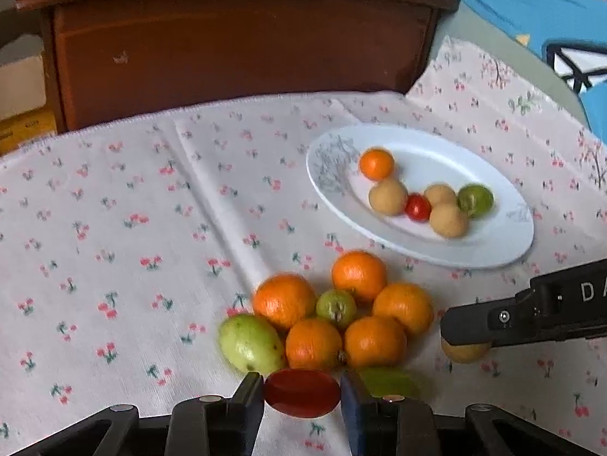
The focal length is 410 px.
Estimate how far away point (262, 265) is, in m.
0.255
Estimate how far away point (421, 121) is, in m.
0.454
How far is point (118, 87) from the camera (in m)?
0.336
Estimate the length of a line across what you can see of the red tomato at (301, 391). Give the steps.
Actual span ≈ 1.9 cm
Endpoints: (300, 418), (303, 370)
Apparent span = √((303 − 300)² + (418 − 370)²) = 48 px
